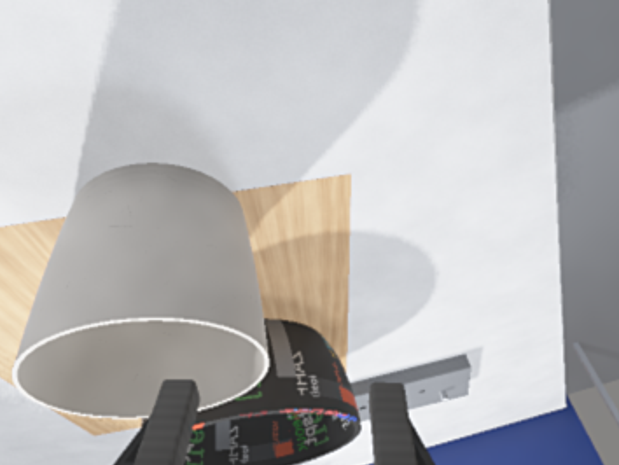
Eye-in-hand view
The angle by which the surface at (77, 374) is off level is 89 deg.
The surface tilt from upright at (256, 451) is 2 deg.
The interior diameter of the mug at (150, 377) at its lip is 8.7 centimeters.
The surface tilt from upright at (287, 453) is 1 deg.
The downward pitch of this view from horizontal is 38 deg.
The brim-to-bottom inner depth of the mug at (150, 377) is 6.8 centimeters.
